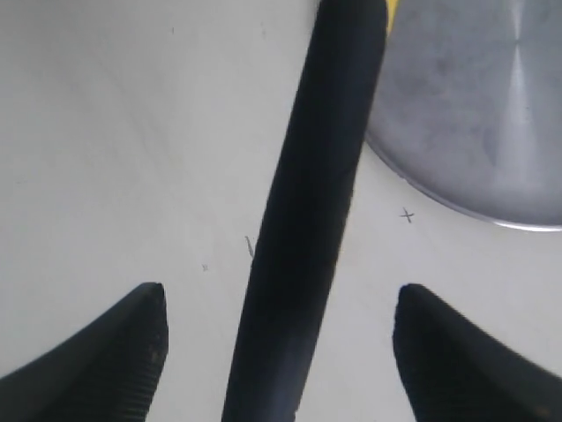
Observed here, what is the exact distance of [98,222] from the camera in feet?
0.96

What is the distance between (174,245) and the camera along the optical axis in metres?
0.29

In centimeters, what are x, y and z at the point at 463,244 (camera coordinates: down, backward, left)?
(2.2, -28.2, -11.7)

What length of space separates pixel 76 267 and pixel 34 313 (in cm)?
3.9

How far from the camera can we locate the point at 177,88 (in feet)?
0.99

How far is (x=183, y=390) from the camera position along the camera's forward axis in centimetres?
27.7

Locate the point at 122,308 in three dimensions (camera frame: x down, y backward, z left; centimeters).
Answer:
(2.2, -10.0, 3.6)

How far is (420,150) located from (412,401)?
0.21 metres

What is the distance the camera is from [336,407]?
271 mm

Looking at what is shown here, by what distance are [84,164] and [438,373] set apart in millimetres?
272

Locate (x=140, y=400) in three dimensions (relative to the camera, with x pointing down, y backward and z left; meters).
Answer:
(0.043, -0.103, 0.032)

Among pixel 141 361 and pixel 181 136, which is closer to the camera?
pixel 141 361

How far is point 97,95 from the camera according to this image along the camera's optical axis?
30.4 cm

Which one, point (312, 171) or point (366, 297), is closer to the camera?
point (312, 171)

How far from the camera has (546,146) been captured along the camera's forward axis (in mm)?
287

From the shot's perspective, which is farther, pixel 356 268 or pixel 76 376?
pixel 356 268

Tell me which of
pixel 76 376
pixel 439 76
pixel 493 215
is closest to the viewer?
pixel 76 376

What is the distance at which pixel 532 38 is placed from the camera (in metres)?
0.30

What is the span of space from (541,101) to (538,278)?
117mm

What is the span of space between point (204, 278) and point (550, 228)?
0.22 meters

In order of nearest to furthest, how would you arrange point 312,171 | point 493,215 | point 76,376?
point 76,376 < point 312,171 < point 493,215

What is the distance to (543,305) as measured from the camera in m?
0.28
